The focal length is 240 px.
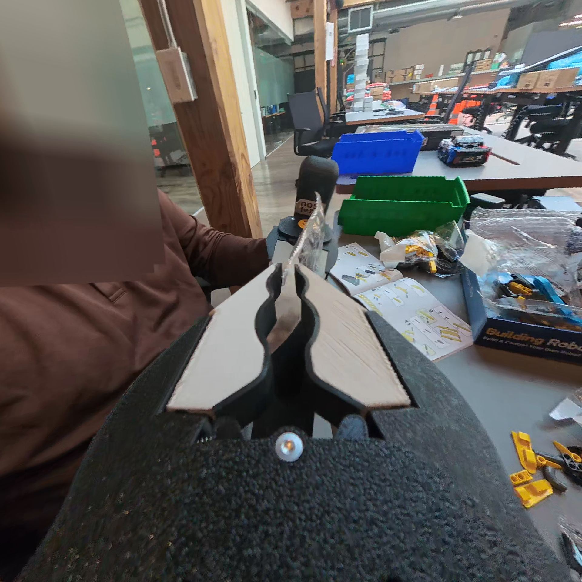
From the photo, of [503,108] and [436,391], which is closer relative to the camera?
[436,391]

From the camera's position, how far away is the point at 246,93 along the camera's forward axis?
4.36 m

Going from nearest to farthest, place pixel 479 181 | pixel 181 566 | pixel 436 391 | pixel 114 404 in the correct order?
pixel 181 566 < pixel 436 391 < pixel 114 404 < pixel 479 181

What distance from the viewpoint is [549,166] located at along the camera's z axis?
0.77 m

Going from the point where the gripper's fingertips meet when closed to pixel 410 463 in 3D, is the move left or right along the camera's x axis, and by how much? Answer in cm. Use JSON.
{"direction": "right", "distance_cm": 2.4}

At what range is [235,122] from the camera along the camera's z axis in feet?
2.86

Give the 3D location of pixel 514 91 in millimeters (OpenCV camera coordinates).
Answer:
(2343, -2089, 2563)

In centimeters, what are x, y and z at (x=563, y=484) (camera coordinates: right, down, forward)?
(26.5, 18.8, 23.8)

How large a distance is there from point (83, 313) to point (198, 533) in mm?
312

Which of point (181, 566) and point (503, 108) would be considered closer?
point (181, 566)

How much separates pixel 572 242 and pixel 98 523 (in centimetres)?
74.6

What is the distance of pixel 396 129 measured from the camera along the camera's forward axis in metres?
1.13

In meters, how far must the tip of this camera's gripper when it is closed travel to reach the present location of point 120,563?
0.13

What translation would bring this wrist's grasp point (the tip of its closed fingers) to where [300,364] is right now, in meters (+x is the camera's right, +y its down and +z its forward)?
(0.017, 0.138, 0.258)

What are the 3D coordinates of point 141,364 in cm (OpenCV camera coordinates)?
(-18.5, 9.1, 30.2)

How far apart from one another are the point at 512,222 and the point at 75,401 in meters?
0.77

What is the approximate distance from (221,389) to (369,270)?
0.52 metres

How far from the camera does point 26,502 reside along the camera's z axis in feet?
0.80

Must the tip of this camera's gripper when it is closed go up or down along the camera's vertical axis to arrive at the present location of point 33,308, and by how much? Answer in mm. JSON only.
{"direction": "down", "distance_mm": 31}

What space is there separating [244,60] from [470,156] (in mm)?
5118

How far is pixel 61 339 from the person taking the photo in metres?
0.24

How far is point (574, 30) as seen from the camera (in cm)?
378.3

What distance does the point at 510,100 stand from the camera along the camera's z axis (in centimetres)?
279.9

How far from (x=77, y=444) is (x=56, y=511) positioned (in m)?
0.10

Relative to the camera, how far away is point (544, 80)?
227.2 cm

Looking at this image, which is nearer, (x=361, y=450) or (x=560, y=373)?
(x=361, y=450)

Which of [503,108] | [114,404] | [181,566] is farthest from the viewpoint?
[503,108]
